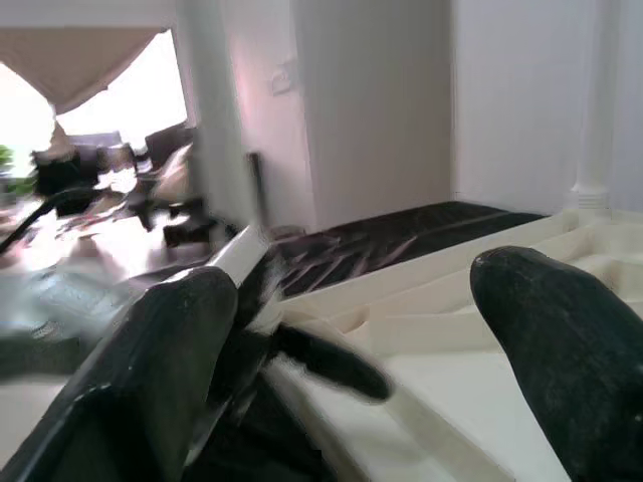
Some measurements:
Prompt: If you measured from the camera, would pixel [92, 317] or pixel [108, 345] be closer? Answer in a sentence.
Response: In this photo, of pixel [92, 317] and pixel [108, 345], the one closer to the camera is pixel [108, 345].

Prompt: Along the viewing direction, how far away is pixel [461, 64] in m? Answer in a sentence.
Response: The camera sees pixel [461, 64] at a depth of 0.865 m.

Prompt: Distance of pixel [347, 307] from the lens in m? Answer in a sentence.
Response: Pixel [347, 307] is at a depth of 0.343 m.

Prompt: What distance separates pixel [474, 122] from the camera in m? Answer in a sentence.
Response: By my estimate, pixel [474, 122] is 0.843 m from the camera.

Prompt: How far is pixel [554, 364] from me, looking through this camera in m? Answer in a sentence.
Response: The depth of pixel [554, 364] is 0.070 m.

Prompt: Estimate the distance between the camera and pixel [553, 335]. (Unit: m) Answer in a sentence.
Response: Pixel [553, 335] appears at a camera distance of 0.070 m.

